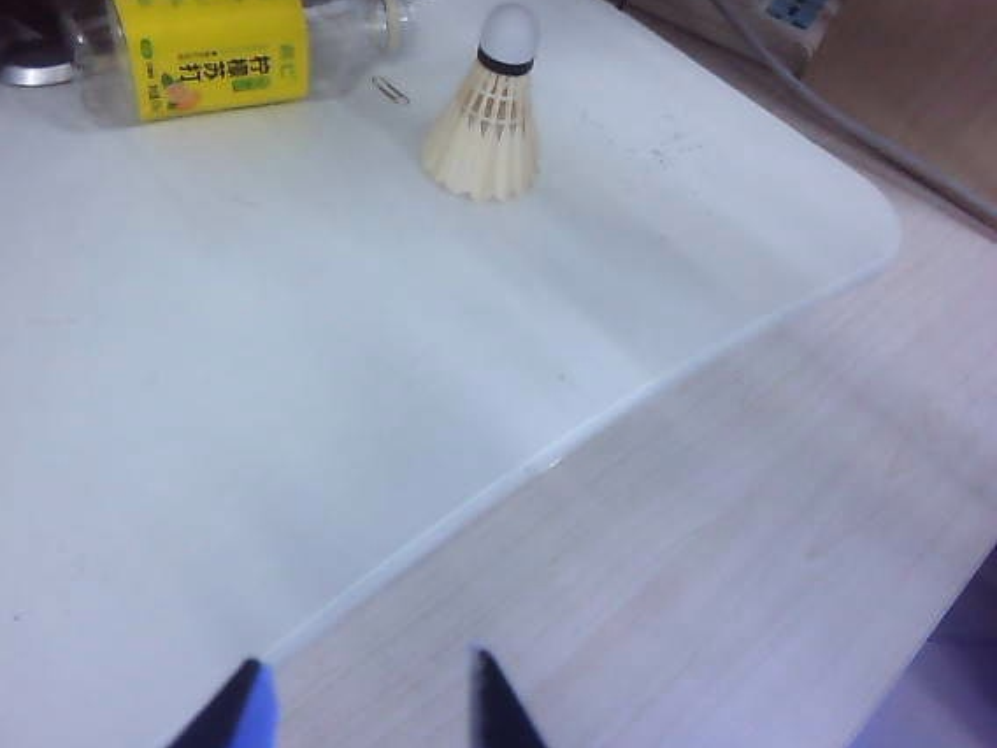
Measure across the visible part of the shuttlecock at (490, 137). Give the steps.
True size ~ 7.6 cm
Opposite edges: (462, 194), (536, 47)
Size in pixels = sqrt((536 - 462)**2 + (194 - 47)**2) = 165 px
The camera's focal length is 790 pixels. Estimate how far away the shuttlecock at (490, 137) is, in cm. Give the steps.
Depth = focal length * true size / size in pixels = 790 * 7.6 / 165 = 36.4 cm
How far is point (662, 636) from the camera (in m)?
0.339
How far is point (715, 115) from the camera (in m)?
0.479
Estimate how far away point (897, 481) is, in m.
0.410
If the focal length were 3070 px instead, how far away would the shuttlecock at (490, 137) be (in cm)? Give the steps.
Depth = focal length * true size / size in pixels = 3070 * 7.6 / 165 = 141.4 cm
